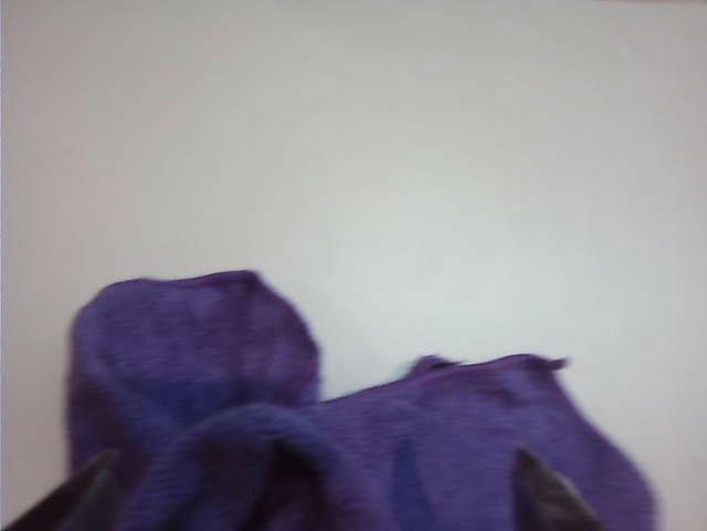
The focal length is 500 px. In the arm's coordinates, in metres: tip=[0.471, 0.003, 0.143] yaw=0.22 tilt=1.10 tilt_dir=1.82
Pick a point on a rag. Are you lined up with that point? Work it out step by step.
Rag: pixel (365, 431)
Going straight down, the gripper lands at: (333, 503)
Error right in the image: about 0.006 m
Error up in the image: about 0.025 m
Image right, in the arm's axes = (cos(yaw), sin(yaw)) = (cos(0.22), sin(0.22)) = (0.976, 0.218)
Image up, in the arm's axes = (-sin(yaw), cos(yaw)) = (-0.218, 0.976)
Move = error right * image right + error up * image up = 0.006 * (0.976, 0.218) + 0.025 * (-0.218, 0.976) = (0.000, 0.026) m
Goal = tip + move = (0.471, 0.003) + (0.000, 0.026) = (0.471, 0.029) m
Length of the move = sqrt(0.000^2 + 0.026^2) = 0.026 m
Lined up (within 0.02 m)? 0.026 >= 0.02, so no
